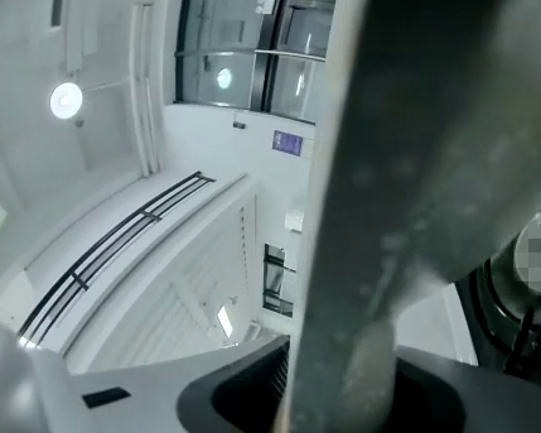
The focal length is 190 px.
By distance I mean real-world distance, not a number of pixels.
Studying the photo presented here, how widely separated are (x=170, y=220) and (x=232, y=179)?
3.876 ft

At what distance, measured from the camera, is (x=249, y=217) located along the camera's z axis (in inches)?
146.73

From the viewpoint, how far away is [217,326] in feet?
12.064

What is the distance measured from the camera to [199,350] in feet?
10.510

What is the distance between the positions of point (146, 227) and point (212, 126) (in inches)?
72.22

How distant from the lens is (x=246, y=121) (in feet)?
9.341

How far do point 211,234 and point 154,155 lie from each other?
2.563 meters

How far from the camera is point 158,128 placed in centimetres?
363.1

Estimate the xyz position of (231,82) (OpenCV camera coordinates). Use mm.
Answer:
(-710, -2151, 2913)

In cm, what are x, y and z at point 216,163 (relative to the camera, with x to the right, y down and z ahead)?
(-97.1, -94.0, 346.5)

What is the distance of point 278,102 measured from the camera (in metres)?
2.752

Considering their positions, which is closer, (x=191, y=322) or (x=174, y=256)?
(x=174, y=256)

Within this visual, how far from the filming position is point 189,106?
3.130 meters

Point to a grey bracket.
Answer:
(420, 183)

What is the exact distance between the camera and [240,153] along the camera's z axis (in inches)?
124.42

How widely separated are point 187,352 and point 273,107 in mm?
4200

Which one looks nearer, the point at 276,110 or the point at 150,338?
the point at 150,338

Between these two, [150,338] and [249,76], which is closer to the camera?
[150,338]
